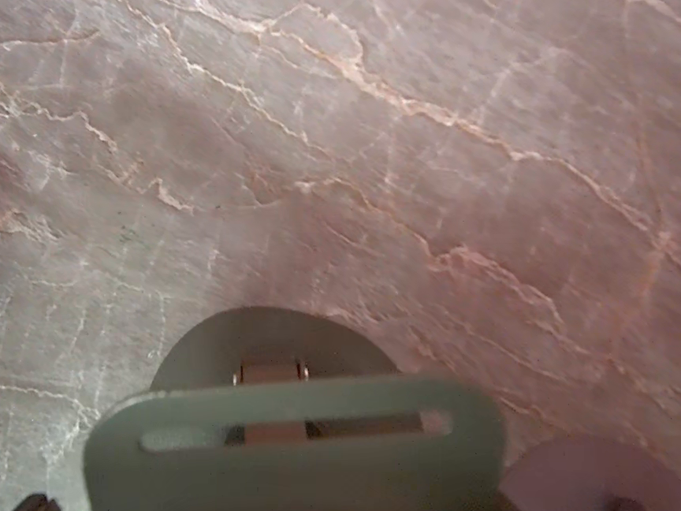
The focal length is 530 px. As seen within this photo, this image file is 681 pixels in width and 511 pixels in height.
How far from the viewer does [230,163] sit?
0.17 metres

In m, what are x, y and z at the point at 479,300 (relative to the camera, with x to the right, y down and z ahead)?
(0.040, 0.012, 0.172)

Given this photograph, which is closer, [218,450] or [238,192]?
[218,450]

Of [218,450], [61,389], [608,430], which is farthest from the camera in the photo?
[608,430]

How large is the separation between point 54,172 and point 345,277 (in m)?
0.10

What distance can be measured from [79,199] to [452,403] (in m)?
0.13

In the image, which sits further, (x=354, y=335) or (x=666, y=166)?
(x=666, y=166)

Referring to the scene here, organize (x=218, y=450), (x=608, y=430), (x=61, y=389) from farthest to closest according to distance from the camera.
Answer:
(x=608, y=430), (x=61, y=389), (x=218, y=450)

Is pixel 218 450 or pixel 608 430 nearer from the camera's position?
pixel 218 450

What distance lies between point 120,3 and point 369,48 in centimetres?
8.7

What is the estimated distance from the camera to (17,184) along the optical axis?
0.509ft

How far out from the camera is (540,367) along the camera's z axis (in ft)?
0.56

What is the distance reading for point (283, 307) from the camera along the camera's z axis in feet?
0.53

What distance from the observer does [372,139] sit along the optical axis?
0.18 metres

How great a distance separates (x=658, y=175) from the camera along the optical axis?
0.19 meters

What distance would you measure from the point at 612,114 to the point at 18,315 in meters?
0.20

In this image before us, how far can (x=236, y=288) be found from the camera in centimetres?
16.1

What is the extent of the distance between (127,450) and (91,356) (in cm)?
9.6

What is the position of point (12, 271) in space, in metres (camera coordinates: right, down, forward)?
(-0.102, 0.005, 0.151)

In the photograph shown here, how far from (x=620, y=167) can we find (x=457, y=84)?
0.06 meters

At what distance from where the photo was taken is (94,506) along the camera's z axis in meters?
0.07

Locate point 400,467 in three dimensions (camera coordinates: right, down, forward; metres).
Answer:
(0.007, 0.027, 0.078)

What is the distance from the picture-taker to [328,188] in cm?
17.1
